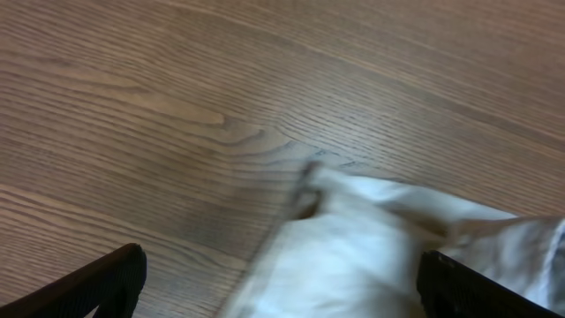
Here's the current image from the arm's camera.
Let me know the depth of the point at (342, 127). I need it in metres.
0.281 m
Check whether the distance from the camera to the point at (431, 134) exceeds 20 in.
Nope
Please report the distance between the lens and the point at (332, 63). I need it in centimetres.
28.0 cm
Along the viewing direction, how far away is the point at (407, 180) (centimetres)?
28.7 cm
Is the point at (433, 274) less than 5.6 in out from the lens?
Yep
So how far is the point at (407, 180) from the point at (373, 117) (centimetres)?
7.2 cm
